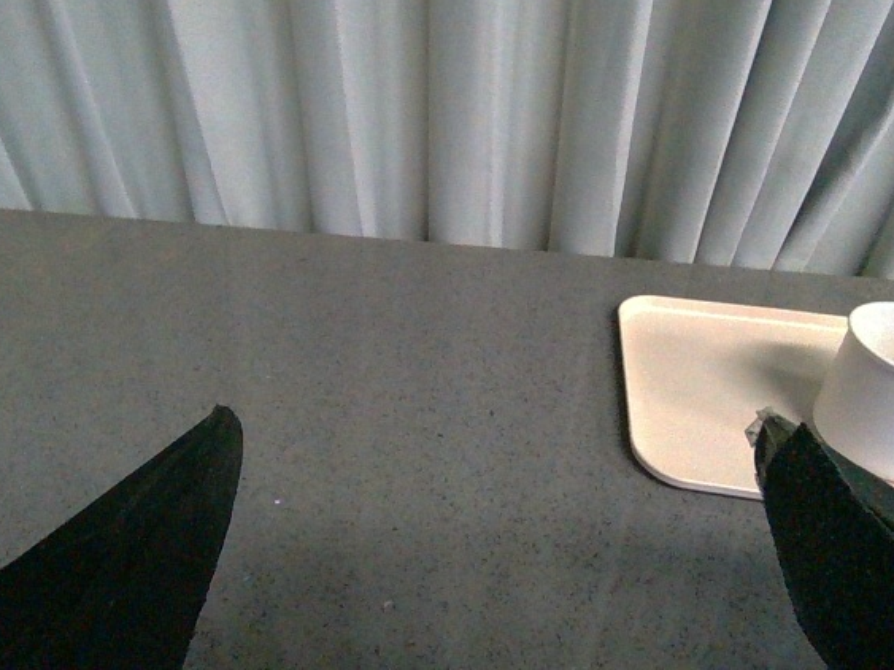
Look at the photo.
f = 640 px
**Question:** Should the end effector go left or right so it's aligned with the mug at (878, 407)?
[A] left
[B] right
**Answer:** B

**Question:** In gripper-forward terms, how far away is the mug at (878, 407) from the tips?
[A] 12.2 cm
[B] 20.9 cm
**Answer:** B

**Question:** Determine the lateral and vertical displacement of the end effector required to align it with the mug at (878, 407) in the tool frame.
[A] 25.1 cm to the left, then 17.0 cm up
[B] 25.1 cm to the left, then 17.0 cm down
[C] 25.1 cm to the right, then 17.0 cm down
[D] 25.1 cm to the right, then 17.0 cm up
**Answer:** C

